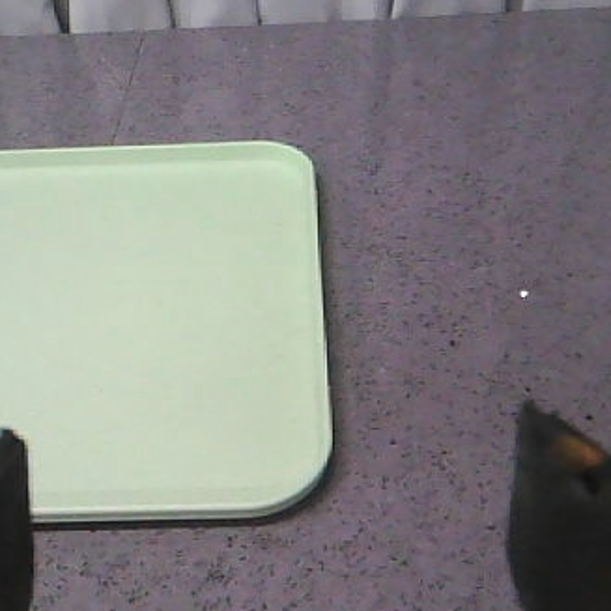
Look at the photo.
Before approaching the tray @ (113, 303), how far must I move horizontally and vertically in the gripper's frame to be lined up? Left by 7.1 cm, then down by 11.6 cm
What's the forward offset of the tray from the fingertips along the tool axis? Approximately 31.6 cm
